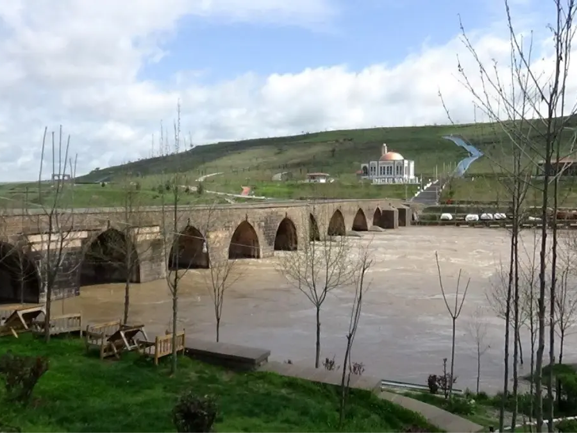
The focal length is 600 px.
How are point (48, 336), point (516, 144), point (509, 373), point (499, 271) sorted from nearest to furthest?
point (516, 144) → point (48, 336) → point (509, 373) → point (499, 271)

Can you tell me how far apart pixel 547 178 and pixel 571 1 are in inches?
63.4

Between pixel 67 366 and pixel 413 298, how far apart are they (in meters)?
17.1

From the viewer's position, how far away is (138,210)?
80.7 ft

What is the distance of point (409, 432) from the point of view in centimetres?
683

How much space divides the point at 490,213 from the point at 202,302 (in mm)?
50124

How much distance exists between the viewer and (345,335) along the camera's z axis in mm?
18485

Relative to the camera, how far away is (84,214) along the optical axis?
24.1 m

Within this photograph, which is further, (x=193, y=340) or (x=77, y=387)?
(x=193, y=340)

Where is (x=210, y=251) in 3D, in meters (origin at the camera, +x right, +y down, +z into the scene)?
(-4.30, 1.95, 33.17)

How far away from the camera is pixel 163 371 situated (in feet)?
36.0

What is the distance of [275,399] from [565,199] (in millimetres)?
5361

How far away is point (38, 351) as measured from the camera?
11.7m

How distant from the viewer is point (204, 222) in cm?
3176

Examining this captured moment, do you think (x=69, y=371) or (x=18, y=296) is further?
(x=18, y=296)

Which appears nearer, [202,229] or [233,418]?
[233,418]

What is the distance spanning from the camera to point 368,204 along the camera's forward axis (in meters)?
65.1

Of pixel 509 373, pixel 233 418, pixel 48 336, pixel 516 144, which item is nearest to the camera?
pixel 516 144

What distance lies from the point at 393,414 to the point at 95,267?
77.7 feet

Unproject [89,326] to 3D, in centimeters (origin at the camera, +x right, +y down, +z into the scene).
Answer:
(-428, 236, 1284)

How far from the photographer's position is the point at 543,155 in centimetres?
638

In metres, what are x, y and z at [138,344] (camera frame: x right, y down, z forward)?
(-3.03, 2.57, 12.05)

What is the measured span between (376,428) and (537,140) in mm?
4608
